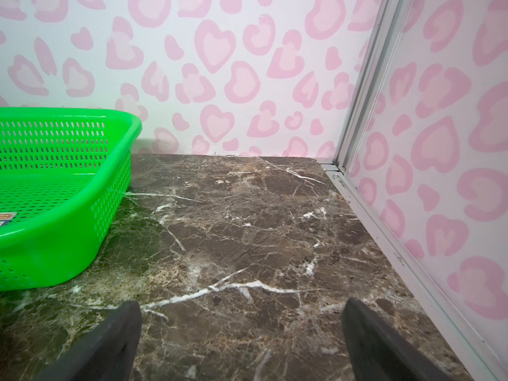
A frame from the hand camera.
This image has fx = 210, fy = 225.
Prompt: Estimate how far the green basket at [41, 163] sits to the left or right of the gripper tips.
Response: Left: 13.0 inches.

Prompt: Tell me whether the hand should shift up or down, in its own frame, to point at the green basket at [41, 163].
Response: Down.

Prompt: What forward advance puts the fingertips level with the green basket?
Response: About 10.5 inches.

